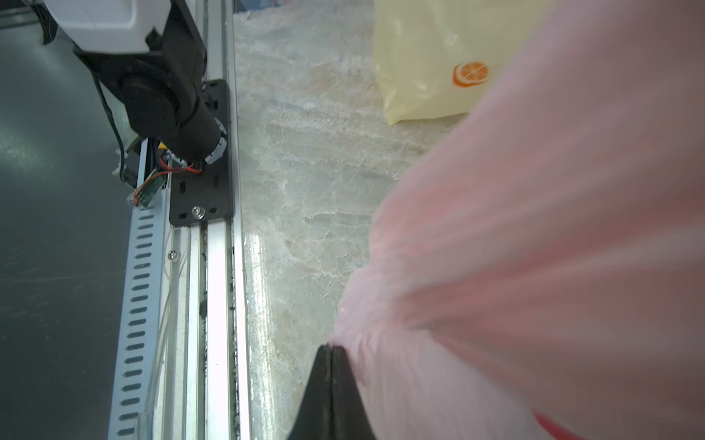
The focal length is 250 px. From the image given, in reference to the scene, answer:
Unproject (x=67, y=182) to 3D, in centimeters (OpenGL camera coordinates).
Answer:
(-34.3, 4.5, -31.3)

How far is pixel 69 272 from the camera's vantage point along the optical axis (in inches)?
10.77

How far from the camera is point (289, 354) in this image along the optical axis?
0.243 meters

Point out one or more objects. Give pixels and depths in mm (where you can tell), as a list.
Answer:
- film [534,228]
- metal rail [213,267]: 274 mm

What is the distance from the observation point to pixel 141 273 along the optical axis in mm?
272

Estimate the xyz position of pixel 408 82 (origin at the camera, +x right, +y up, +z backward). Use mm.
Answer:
(81, 146, -281)

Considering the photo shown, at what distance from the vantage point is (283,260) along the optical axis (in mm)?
274

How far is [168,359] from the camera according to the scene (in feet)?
0.798

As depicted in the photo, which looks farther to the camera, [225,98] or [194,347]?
[225,98]

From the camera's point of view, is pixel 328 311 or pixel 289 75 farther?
pixel 289 75

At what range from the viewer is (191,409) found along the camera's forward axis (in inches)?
9.02

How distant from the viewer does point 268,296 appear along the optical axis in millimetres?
262

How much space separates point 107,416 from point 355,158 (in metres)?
0.349

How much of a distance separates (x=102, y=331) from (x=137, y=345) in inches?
1.66

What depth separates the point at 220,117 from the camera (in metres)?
0.331

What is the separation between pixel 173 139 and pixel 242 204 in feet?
0.300

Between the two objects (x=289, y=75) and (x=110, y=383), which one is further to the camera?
(x=289, y=75)

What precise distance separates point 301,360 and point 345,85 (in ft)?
1.088
